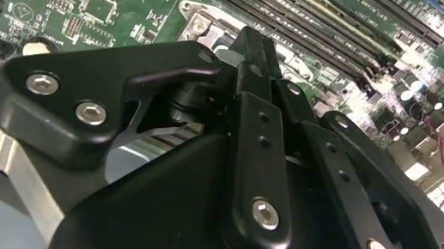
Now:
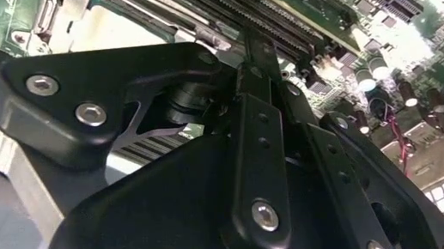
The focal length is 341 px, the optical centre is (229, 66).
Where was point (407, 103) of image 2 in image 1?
[435, 107]
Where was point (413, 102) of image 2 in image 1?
[439, 106]
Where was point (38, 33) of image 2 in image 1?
hidden
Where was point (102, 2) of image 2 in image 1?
[222, 42]
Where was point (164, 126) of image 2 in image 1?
on the gripper
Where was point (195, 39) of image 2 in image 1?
[287, 67]
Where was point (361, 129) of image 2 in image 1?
[403, 129]
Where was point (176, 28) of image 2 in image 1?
hidden
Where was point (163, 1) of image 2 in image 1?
hidden
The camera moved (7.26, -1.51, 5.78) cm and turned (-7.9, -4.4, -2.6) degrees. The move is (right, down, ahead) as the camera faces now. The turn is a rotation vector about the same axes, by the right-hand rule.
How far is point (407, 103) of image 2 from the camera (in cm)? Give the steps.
In image 1: (435, 107)
Lens distortion: small
With the camera's turn undone = (435, 107) rotated by (7.9, 4.4, 2.6) degrees = (469, 71)
Shift in x = 469 - 407 = 62 px
Pixels from centre = 469 - 229 = 240 px
Depth = (focal length * move right - pixels from centre * move ahead) / shift = (341 * 7.26 - 240 * 5.78) / 62 = (2475.66 - 1387.2) / 62 = 1088.46 / 62 = 17.6 cm
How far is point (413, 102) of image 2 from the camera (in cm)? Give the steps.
In image 1: (439, 106)
Lens distortion: small
With the camera's turn undone = (439, 106) rotated by (7.9, 4.4, 2.6) degrees = (474, 70)
Shift in x = 474 - 413 = 61 px
Pixels from centre = 474 - 229 = 245 px
Depth = (focal length * move right - pixels from centre * move ahead) / shift = (341 * 7.26 - 245 * 5.78) / 61 = (2475.66 - 1416.1) / 61 = 1059.56 / 61 = 17.4 cm
